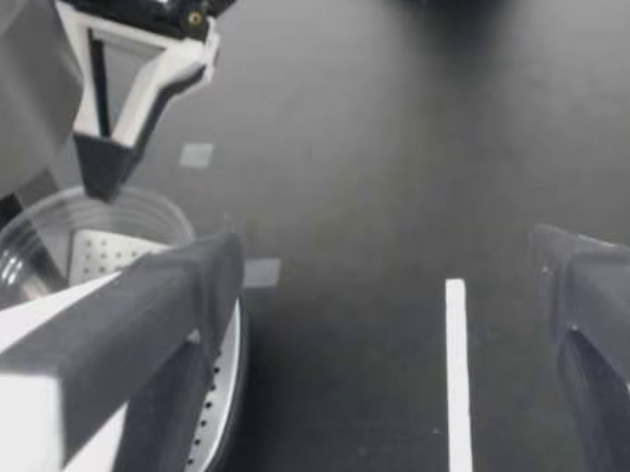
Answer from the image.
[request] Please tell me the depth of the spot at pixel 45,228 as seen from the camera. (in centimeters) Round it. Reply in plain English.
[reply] The spot at pixel 45,228 lies at roughly 45cm from the camera.
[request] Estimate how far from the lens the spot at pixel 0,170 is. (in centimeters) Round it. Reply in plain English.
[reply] The estimated depth of the spot at pixel 0,170 from the camera is 28cm.
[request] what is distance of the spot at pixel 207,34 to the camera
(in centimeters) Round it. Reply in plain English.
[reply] The spot at pixel 207,34 lies at roughly 39cm from the camera.
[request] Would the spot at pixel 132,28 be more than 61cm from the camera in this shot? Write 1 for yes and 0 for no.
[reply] 0
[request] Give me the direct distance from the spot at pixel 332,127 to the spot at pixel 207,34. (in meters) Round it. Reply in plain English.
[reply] The straight-line distance between the spot at pixel 332,127 and the spot at pixel 207,34 is 0.17m.
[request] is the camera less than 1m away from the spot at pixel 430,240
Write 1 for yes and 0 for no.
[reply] 1
